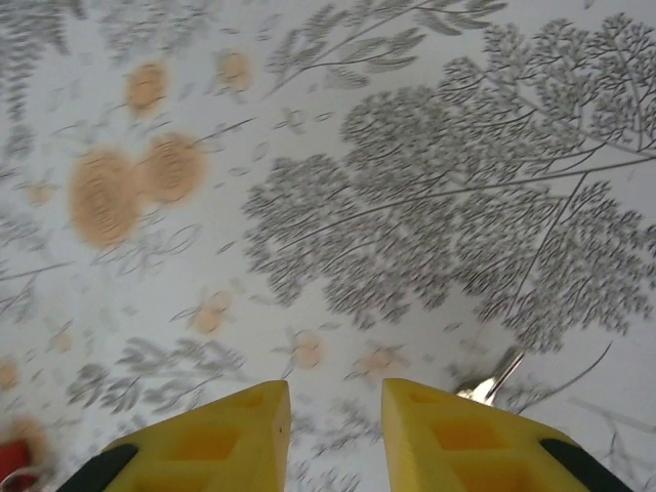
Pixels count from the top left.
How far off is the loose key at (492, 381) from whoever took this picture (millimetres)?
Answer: 138
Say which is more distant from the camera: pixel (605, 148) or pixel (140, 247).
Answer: pixel (140, 247)
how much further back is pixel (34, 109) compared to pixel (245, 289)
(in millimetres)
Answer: 33
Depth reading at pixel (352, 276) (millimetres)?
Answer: 152
